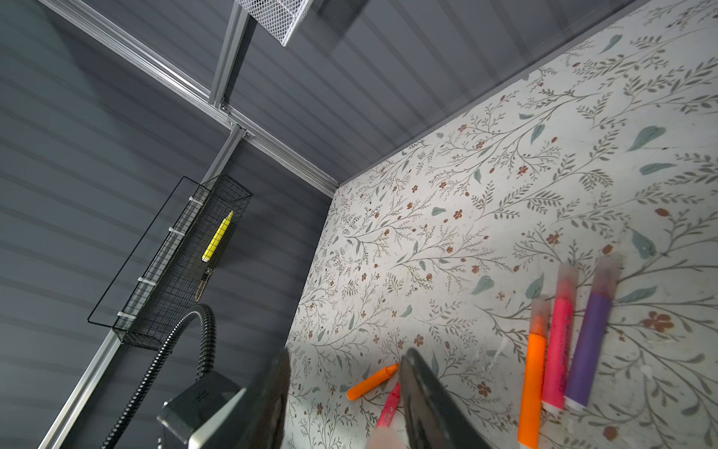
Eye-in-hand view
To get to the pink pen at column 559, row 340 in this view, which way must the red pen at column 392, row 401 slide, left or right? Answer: right
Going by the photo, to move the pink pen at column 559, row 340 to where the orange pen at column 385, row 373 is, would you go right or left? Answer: left
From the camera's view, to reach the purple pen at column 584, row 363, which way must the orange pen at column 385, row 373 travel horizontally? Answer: right
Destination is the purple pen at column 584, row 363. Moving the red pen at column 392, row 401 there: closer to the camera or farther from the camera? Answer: closer
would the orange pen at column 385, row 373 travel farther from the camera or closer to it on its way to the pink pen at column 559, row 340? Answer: closer
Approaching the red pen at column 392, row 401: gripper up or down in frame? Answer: down
